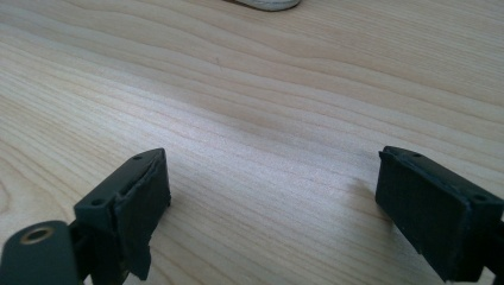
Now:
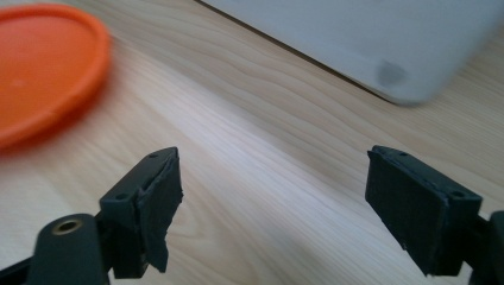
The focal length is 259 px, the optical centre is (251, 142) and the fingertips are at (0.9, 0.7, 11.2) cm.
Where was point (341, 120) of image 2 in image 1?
[204, 39]
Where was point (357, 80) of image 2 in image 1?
out of view
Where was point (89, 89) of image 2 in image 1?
out of view
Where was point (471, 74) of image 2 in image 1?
out of view
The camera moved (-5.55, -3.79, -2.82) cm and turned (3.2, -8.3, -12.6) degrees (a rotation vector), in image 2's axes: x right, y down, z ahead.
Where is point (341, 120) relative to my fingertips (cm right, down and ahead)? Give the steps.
In image 1: (204, 39)
Lens distortion: small
With the camera's turn undone = (204, 39) rotated by (-3.2, 8.3, 12.6) degrees = (264, 53)
Disparity in x = 264 − 341 = -77 px
Pixels from centre = 264 − 251 = 13 px
Depth = (focal length × move right − pixels from centre × move ahead) / disparity = (259 × (-5.55) − 13 × (-2.82)) / (-77) = (-1437.45 − (-36.66)) / (-77) = -1400.79 / (-77) = 18.2 cm
Right of the camera = (x − centre x) × depth / focal length = (341 − 251) × 18.2 / 259 = 6.3 cm
Down from the camera = (y − centre y) × depth / focal length = (120 − 142) × 18.2 / 259 = -1.5 cm
From the fingertips = (right, down, depth) − fingertips = (6.3, -1.5, 18.2) − (0.9, 0.7, 11.2) = (5.4, -2.2, 7.0) cm
Between the fingers? no
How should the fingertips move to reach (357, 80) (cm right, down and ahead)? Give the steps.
In image 1: out of view, so can't triangulate
Estimated depth ≈ 19.0 cm
Right of the camera = (x − centre x) × depth / focal length = (357 − 251) × 19.0 / 259 = 7.8 cm
Down from the camera = (y − centre y) × depth / focal length = (80 − 142) × 19.0 / 259 = -4.5 cm
From the fingertips = (right, down, depth) − fingertips = (7.8, -4.5, 19.0) − (0.9, 0.7, 11.2) = (6.9, -5.2, 7.8) cm
Between the fingers? no
